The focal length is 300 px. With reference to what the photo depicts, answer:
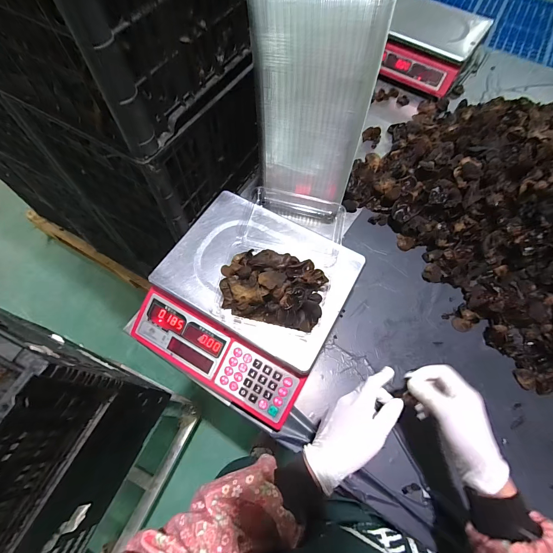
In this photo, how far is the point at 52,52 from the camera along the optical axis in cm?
36.4

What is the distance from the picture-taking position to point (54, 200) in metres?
0.98

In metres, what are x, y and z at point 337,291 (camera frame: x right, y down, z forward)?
(0.097, 0.025, 0.480)

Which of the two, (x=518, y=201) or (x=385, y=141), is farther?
(x=385, y=141)

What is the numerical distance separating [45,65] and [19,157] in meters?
0.53

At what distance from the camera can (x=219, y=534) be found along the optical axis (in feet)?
0.96

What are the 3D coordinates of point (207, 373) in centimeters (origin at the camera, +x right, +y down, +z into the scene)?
(-11.2, 15.5, 48.5)

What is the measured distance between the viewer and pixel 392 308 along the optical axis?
0.58 m

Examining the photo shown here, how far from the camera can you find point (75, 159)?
1.985ft

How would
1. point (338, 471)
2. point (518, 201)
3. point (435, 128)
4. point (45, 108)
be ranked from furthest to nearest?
1. point (435, 128)
2. point (518, 201)
3. point (45, 108)
4. point (338, 471)

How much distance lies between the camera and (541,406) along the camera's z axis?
0.50 metres

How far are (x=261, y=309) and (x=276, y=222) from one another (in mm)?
172

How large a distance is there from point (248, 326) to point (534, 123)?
733 millimetres

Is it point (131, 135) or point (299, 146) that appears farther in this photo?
point (299, 146)

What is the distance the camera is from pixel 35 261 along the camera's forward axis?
4.579 ft

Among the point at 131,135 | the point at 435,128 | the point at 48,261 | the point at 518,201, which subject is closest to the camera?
the point at 131,135

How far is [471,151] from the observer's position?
606mm

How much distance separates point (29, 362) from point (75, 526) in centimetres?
40.1

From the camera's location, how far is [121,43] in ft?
1.09

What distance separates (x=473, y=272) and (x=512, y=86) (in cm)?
66.3

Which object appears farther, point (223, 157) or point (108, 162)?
point (223, 157)

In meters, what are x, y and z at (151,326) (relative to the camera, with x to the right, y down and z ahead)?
(-0.210, 0.084, 0.509)

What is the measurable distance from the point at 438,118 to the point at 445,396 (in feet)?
2.27
